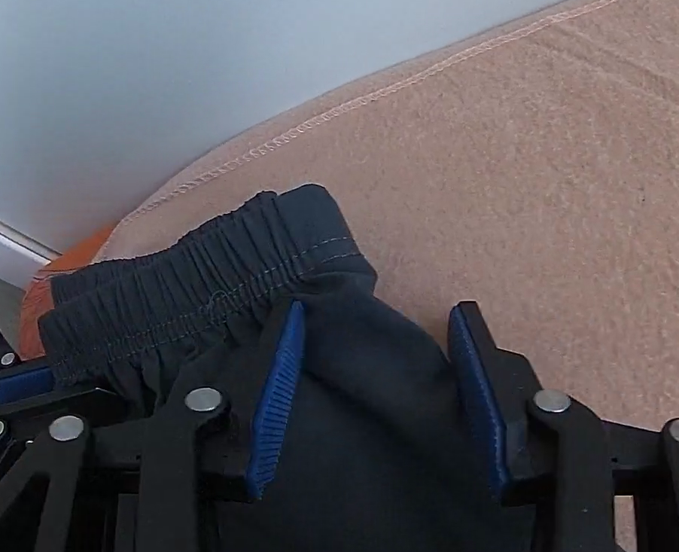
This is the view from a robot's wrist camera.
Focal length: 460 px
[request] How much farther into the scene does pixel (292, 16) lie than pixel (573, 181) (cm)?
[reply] 2.6 centimeters
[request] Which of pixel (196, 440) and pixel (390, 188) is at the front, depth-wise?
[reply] pixel (196, 440)
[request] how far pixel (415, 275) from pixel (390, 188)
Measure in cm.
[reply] 3.4 centimeters
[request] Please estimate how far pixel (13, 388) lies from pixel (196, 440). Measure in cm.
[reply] 12.8 centimeters
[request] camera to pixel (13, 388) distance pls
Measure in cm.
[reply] 14.6 centimeters
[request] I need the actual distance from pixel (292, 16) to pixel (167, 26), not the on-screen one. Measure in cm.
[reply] 4.9 centimeters
